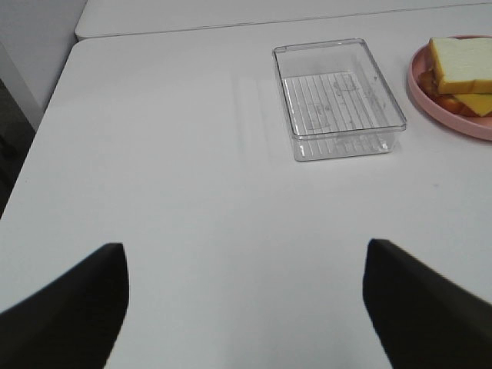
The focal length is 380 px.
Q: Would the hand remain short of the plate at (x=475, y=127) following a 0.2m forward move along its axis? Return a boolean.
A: True
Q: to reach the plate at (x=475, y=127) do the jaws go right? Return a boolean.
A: True
